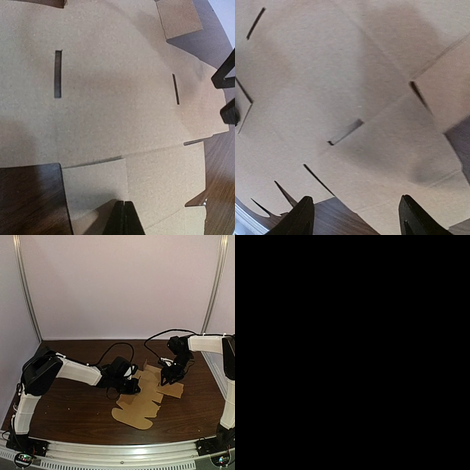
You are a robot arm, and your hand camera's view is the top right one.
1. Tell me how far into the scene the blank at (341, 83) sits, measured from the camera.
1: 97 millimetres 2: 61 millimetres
1
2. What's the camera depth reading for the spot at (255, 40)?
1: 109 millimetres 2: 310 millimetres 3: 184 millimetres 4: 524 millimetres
1
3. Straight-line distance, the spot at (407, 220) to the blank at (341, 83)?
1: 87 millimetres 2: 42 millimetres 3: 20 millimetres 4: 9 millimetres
1
